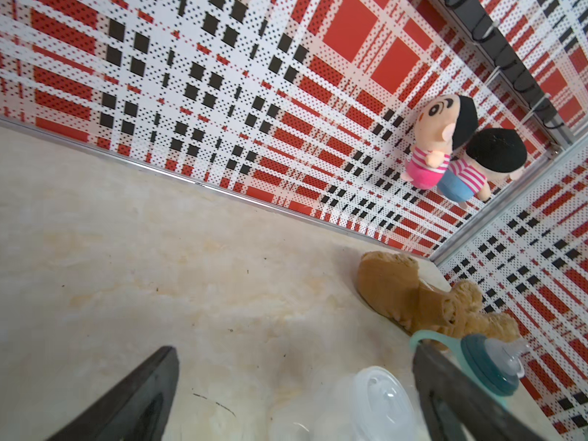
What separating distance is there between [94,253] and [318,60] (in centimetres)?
43.3

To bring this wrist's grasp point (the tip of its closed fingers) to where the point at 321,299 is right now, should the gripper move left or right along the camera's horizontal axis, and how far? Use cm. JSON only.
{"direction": "right", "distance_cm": 4.7}

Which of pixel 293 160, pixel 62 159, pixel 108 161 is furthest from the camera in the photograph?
pixel 293 160

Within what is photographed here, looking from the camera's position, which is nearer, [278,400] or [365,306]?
[278,400]

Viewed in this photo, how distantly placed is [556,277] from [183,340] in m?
0.880

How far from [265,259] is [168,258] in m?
0.155

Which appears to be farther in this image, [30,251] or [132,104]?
[132,104]

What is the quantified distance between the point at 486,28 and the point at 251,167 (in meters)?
0.476

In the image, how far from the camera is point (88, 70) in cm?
37.3

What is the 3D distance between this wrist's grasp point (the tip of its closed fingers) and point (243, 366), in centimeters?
22.9

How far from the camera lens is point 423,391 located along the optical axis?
3.49 inches

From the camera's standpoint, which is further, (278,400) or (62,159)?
(62,159)

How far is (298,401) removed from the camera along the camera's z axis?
292 millimetres

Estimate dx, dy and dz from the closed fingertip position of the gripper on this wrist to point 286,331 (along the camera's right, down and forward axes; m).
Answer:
(-0.010, 0.097, 0.256)

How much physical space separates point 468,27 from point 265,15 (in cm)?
32.9

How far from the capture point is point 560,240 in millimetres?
647

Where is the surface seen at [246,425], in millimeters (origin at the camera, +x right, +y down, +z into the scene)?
(-48, 192, 250)

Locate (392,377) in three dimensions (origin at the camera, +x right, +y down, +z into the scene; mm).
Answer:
(79, 118, 200)

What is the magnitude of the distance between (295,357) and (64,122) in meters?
0.506

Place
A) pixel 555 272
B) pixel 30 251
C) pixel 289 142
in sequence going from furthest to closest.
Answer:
pixel 555 272 > pixel 289 142 > pixel 30 251

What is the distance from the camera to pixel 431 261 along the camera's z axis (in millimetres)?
885

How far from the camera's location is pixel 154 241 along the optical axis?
34.4cm

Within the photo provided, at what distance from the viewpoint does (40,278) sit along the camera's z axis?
0.811ft

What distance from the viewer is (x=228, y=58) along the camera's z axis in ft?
1.325

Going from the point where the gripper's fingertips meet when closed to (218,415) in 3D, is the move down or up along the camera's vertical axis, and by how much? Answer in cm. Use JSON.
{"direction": "down", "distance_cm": 12.8}

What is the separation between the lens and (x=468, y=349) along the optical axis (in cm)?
30.4

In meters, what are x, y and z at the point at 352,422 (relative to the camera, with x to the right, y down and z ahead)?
(0.041, 0.133, 0.175)
